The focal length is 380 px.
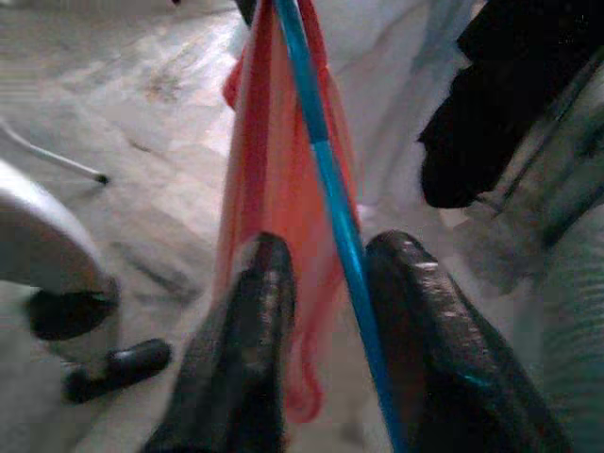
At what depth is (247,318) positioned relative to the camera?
0.064 m

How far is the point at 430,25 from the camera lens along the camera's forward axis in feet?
2.302

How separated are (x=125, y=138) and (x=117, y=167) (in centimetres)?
12.2

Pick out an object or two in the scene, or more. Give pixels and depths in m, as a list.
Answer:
- thin blue bar (326, 178): 0.110 m

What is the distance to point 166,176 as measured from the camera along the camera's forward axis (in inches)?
40.59

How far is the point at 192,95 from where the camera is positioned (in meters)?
1.272

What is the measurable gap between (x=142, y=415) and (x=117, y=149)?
2.336 feet

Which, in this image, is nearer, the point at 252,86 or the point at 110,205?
the point at 252,86

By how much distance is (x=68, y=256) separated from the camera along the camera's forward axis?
0.374m

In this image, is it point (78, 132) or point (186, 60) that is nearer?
point (78, 132)

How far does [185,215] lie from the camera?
37.89 inches

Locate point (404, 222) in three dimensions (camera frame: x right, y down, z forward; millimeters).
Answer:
(289, 3, 1060)

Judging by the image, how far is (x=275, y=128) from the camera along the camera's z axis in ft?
0.481

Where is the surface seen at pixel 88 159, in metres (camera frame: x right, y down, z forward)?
(-0.574, -0.168, 1.025)

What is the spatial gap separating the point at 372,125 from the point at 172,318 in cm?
58.3

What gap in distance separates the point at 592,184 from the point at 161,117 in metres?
1.175

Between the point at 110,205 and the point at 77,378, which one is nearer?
the point at 77,378

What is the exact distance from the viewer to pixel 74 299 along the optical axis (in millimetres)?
420
